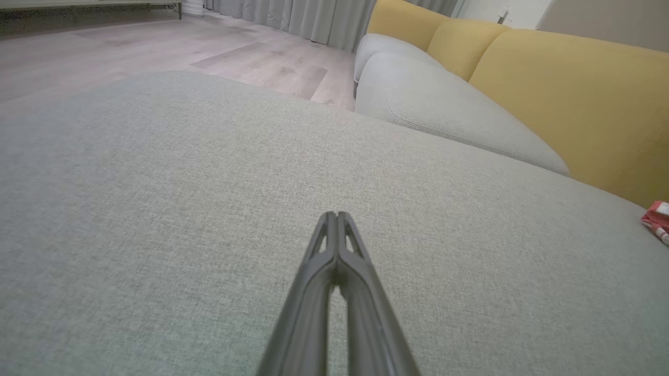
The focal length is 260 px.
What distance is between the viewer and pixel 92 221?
0.505 feet

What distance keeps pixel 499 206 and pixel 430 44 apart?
2694 millimetres

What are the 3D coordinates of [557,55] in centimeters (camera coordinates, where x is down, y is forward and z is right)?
(-53.2, 89.1, 81.8)

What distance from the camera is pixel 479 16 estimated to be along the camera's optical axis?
2252 mm

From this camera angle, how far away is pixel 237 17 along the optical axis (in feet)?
10.481

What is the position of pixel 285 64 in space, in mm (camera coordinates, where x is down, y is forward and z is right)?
(-1069, 2000, -387)

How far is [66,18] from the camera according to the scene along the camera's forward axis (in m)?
1.578

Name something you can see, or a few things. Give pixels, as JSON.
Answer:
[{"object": "garment", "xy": [658, 221]}]

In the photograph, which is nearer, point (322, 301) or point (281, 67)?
point (322, 301)

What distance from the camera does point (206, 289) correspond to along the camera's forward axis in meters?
0.142

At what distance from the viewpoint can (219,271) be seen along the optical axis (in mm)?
151

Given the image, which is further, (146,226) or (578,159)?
(578,159)

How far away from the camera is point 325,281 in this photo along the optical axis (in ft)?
0.238

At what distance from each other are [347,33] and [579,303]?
3.762 m

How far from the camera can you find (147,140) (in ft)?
0.730

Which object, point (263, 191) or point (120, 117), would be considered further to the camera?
point (120, 117)

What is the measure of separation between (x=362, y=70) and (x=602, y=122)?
1.169 m

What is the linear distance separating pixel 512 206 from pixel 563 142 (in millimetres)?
724
